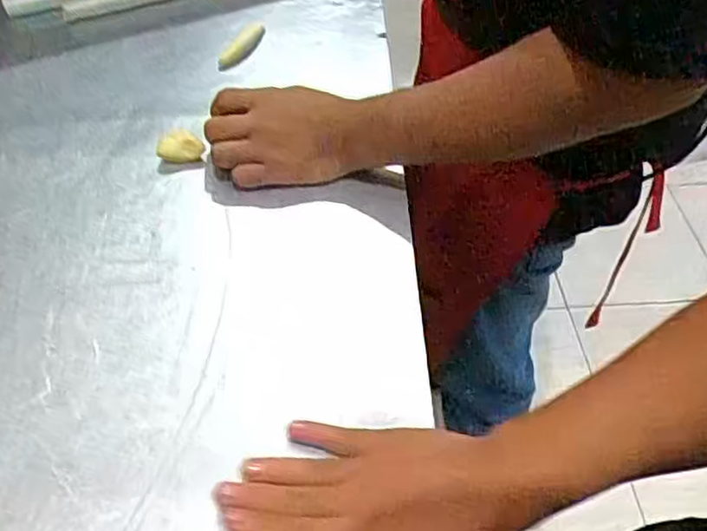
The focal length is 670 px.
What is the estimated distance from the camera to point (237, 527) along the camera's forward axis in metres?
0.363

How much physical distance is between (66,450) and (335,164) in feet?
0.974

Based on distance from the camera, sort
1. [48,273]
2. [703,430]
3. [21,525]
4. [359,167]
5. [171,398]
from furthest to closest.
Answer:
[359,167], [48,273], [171,398], [21,525], [703,430]

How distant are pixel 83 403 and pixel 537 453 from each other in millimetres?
282

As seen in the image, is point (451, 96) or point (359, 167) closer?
point (451, 96)

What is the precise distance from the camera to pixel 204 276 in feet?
1.671

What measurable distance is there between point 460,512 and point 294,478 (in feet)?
0.324

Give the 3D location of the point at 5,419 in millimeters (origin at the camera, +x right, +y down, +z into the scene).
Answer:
(-217, 96, 420)

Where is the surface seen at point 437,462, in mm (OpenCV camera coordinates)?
(47, 110, 378)

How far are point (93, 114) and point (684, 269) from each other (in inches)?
54.48

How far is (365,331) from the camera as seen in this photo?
0.508m

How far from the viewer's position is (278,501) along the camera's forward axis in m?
0.377

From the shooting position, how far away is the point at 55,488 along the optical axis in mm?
395

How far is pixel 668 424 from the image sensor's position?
33.3 cm

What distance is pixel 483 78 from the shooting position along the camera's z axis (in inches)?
19.00

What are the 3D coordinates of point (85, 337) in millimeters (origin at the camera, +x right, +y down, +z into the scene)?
(-186, 50, 466)

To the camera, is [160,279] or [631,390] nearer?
[631,390]

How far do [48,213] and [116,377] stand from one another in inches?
6.64

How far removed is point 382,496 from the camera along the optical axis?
37.1 centimetres

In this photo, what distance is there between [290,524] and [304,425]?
64 millimetres

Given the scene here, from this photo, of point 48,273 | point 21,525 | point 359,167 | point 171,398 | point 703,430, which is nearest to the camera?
point 703,430

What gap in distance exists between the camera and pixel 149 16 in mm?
736
